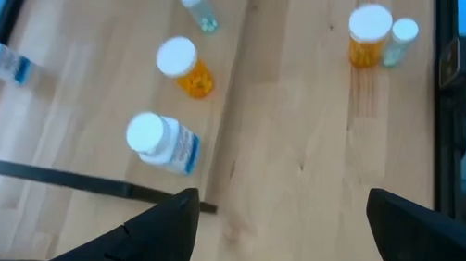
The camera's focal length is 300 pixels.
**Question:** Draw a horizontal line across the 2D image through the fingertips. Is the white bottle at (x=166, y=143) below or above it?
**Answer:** above

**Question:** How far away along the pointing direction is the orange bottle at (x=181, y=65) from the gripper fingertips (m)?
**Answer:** 0.232 m

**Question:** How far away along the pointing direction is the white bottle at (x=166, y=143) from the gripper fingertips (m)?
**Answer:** 0.180 m

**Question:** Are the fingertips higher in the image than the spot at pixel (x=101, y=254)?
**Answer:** yes

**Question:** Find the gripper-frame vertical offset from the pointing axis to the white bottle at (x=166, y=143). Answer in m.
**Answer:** 0.034 m down

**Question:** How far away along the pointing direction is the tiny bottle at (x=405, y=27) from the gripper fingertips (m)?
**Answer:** 0.253 m

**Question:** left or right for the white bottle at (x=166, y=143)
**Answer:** left

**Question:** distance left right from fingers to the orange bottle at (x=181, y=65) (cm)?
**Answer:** 8.8 cm left

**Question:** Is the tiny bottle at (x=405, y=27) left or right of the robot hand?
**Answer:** right

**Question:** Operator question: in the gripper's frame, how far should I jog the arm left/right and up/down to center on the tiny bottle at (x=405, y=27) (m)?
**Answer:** 0.152 m right, then 0.075 m up

